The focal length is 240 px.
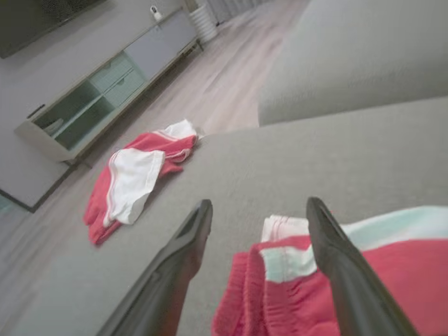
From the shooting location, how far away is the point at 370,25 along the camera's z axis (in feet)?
1.465

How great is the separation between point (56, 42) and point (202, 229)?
8.775 feet

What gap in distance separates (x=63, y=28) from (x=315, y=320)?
2781mm

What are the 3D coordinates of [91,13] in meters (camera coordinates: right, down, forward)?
(-1.187, -1.396, 2.354)

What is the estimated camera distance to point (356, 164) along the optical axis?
0.217m

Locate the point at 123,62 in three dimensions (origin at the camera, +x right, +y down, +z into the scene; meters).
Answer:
(-0.869, -0.929, 2.268)

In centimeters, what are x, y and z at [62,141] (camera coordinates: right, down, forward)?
(-125.3, -19.9, 200.9)

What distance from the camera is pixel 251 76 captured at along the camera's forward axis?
5.376 feet

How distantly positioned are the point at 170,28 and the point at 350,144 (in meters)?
2.881

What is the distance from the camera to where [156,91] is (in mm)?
2749

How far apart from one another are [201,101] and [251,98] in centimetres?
51.3

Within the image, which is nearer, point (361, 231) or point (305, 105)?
point (361, 231)

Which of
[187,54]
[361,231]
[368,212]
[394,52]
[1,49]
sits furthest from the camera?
[187,54]

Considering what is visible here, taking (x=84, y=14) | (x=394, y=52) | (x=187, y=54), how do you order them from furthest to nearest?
(x=187, y=54) > (x=84, y=14) > (x=394, y=52)

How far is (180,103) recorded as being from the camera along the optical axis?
6.607 ft

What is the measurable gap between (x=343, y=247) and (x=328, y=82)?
1.444ft

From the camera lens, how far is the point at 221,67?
7.006 feet

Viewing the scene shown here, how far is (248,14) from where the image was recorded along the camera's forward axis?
3273 millimetres

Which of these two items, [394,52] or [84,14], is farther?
[84,14]

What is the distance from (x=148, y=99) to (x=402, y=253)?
279.6cm

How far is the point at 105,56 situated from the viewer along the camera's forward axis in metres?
2.427

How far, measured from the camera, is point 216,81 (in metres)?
1.928
